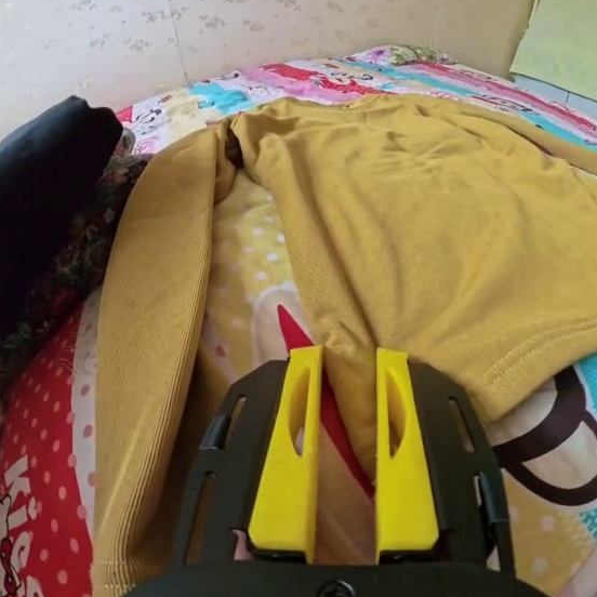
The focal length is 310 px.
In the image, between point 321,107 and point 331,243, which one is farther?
point 321,107

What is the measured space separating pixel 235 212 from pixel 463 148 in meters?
0.357

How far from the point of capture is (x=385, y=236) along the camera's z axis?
23.9cm

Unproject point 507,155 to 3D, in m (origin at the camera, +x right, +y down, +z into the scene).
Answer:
(0.301, -0.235, 0.375)

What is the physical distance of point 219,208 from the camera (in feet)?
1.042

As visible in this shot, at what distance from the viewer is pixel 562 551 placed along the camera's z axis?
3.06 inches

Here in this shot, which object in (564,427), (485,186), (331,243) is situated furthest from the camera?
(485,186)

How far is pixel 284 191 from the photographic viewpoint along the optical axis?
0.290m

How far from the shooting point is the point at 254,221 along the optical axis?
0.290m

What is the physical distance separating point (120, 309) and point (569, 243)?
38.4 cm

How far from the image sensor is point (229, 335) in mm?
200

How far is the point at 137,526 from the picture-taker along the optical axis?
80 mm

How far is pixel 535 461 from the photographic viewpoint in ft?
0.373

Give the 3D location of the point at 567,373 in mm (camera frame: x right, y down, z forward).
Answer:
(167, 40, 139)

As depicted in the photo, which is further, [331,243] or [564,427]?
[331,243]

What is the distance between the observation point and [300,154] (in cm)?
37.2

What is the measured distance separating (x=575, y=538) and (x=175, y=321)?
252mm

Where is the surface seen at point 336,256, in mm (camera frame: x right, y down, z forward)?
(28, -32, 230)

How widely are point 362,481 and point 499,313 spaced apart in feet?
0.446

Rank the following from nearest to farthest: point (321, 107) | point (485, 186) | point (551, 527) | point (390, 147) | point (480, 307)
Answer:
point (551, 527) < point (480, 307) < point (485, 186) < point (390, 147) < point (321, 107)

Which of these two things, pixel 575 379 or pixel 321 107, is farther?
pixel 321 107

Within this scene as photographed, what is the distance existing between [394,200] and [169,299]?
21.6 cm

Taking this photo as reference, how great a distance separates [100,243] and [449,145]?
47.5 cm
